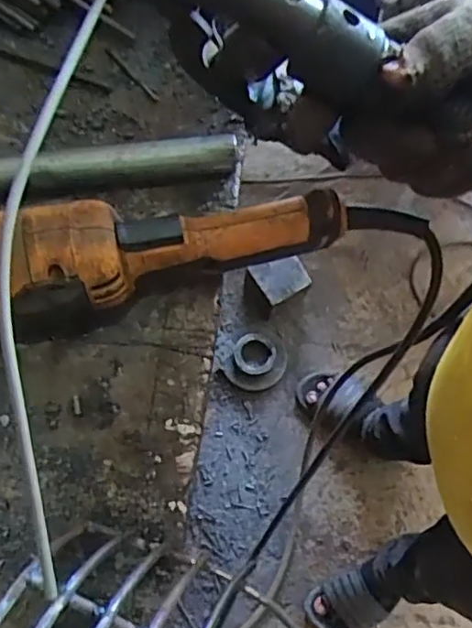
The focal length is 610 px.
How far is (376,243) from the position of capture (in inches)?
51.91

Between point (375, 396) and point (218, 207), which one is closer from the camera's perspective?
point (218, 207)

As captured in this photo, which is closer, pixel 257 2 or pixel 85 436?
pixel 257 2

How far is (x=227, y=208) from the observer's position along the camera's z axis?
1.340ft

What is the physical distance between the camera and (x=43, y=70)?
430mm

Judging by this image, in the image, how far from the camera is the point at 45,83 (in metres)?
0.428

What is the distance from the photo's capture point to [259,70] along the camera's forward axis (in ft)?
1.033

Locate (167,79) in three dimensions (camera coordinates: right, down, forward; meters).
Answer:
(-0.048, -0.160, 0.436)

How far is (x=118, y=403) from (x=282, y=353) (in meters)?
0.891

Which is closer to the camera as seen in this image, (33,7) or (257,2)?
(257,2)

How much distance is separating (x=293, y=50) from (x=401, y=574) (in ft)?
3.161

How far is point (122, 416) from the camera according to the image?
0.359m

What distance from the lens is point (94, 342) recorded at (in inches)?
14.73

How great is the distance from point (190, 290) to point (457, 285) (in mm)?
1097

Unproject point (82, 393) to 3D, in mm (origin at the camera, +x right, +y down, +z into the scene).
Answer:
(-93, 49, 364)

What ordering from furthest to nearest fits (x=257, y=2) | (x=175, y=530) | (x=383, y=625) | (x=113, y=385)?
(x=383, y=625), (x=113, y=385), (x=175, y=530), (x=257, y=2)

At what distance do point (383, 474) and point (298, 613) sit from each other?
0.319m

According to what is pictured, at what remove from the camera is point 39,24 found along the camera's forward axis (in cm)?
43.7

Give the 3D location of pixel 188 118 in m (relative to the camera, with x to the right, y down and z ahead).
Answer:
(-0.032, -0.130, 0.424)

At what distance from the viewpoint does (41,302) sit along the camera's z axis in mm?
331

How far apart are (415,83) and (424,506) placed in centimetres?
107.3

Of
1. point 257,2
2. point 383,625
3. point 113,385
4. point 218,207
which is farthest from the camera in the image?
point 383,625

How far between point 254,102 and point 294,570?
1009mm
